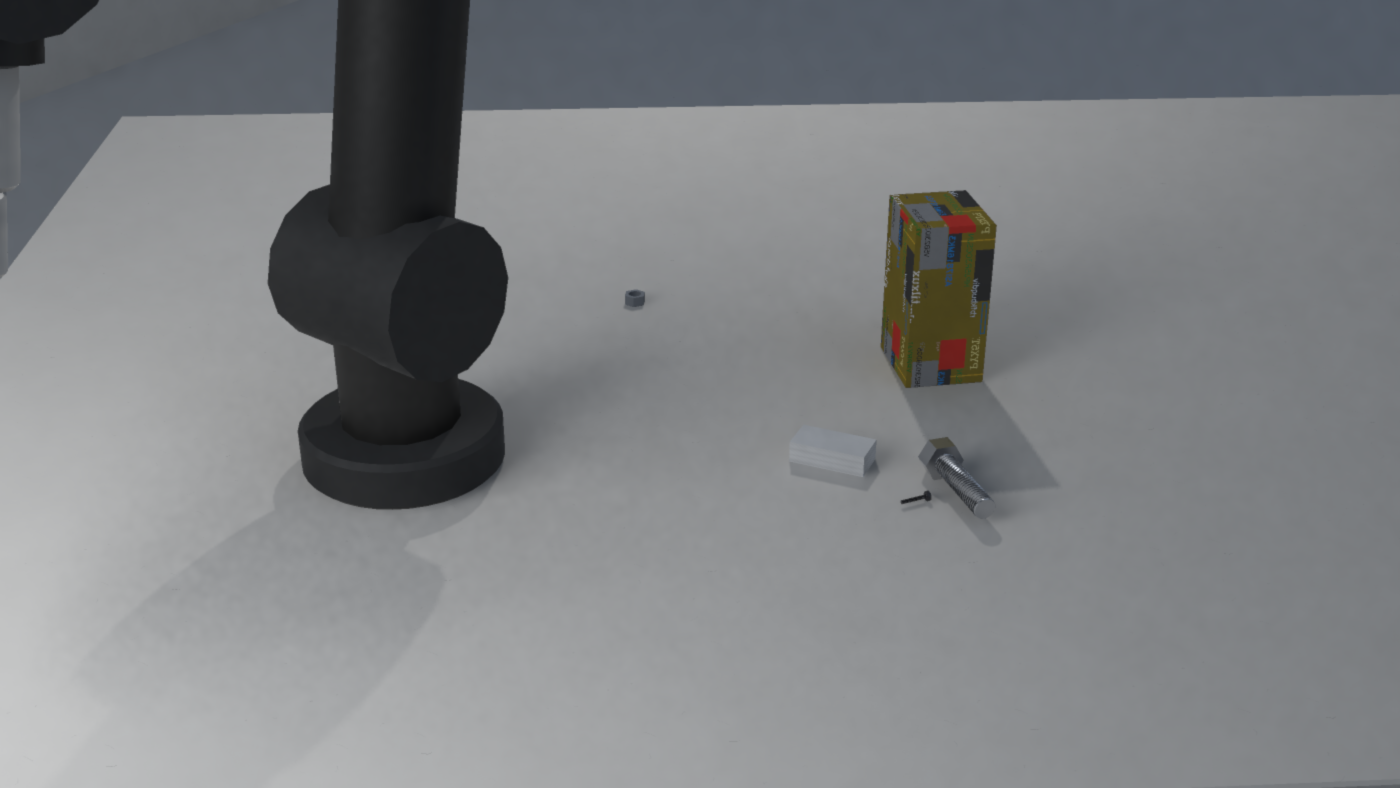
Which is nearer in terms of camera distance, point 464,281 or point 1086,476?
point 464,281

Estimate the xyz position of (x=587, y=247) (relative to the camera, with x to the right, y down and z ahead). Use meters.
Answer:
(-0.102, -0.133, 1.533)

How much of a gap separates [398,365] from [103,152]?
0.834 meters

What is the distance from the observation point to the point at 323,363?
4.342ft

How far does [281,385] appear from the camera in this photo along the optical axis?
1290mm

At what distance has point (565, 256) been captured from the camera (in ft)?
4.970

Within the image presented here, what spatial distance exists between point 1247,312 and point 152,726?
93.7 centimetres

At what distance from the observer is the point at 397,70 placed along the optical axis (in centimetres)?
103.8

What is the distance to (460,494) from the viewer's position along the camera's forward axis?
1.140m

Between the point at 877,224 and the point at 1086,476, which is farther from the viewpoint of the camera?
the point at 877,224

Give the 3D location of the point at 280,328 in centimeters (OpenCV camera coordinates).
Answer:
(-34.4, -5.4, 138.0)

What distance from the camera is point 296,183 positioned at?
1.677 metres

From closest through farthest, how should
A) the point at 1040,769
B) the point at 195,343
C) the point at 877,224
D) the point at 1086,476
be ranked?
the point at 1040,769 → the point at 1086,476 → the point at 195,343 → the point at 877,224

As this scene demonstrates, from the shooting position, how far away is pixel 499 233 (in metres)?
1.562

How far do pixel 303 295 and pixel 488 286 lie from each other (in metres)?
0.120

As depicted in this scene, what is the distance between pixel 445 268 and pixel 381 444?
0.452 ft

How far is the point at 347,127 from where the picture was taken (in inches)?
41.70
